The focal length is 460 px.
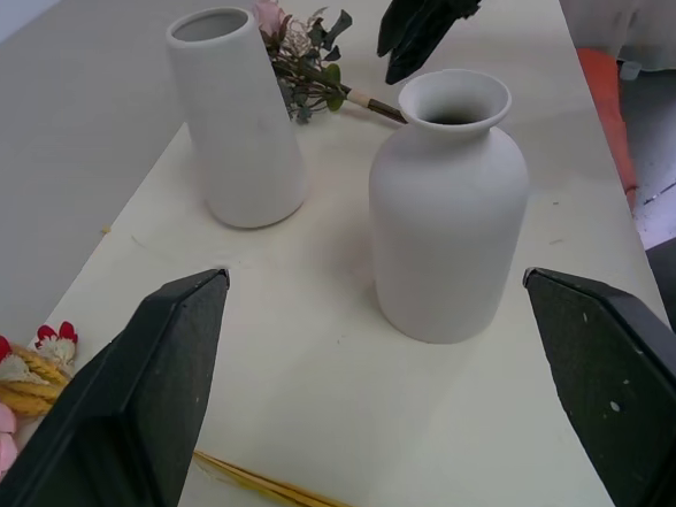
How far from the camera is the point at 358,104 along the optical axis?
16.24 inches

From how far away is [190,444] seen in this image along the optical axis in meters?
0.077

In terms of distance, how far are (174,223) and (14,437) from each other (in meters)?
0.174

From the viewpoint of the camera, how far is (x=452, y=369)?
0.820 ft

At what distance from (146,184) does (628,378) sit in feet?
1.281

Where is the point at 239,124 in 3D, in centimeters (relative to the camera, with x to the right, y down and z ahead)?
(-6.1, -8.0, 28.0)

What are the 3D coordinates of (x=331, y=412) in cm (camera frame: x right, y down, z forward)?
(-0.3, 8.5, 24.1)

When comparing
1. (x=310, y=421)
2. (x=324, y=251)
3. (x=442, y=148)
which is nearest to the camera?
(x=442, y=148)

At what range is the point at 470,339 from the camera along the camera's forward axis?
26.1 centimetres

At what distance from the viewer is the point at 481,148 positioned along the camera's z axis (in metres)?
0.186

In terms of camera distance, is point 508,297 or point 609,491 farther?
point 508,297

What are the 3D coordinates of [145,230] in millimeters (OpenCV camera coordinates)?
(-151, -18, 351)

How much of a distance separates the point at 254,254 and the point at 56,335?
0.434 feet

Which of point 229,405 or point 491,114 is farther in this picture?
point 229,405

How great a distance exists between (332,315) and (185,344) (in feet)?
0.680

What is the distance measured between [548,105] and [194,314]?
41.2cm

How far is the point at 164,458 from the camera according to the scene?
2.66 inches

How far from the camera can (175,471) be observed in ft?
0.234

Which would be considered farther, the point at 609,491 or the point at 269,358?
the point at 269,358

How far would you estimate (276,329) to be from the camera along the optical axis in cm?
27.9

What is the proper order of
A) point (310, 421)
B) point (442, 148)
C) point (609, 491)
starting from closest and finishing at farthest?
point (609, 491)
point (442, 148)
point (310, 421)

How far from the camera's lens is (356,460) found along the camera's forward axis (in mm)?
224

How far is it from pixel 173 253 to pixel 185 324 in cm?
27.4
